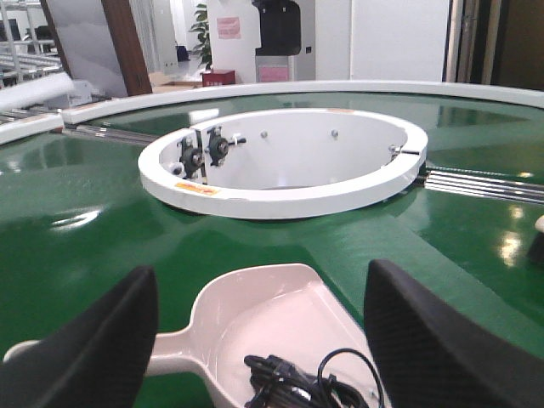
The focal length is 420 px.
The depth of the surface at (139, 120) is 1377 mm.
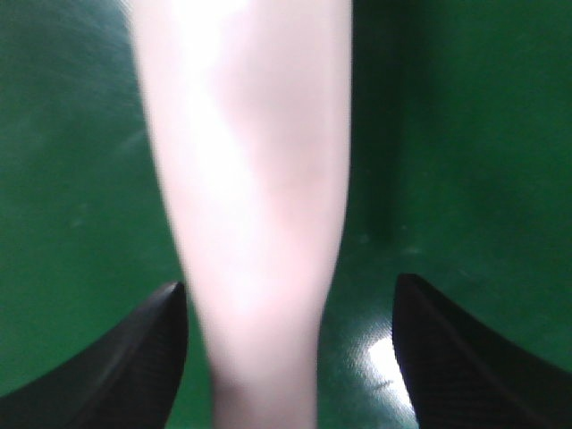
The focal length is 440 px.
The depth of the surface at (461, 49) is 127 mm.
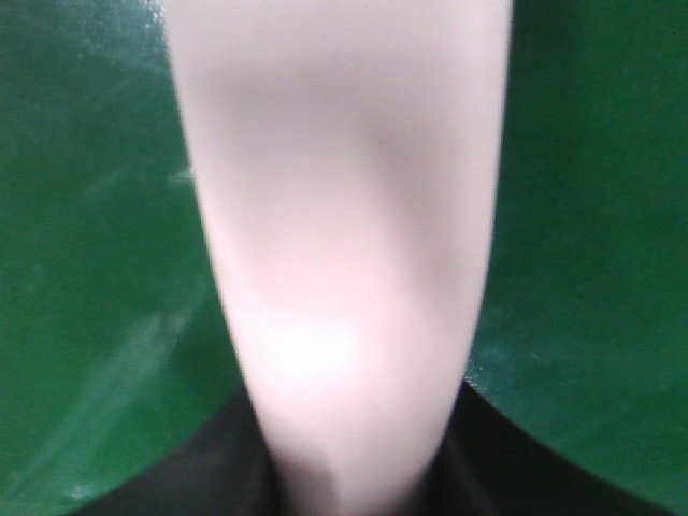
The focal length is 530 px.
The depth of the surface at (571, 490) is 63 mm.
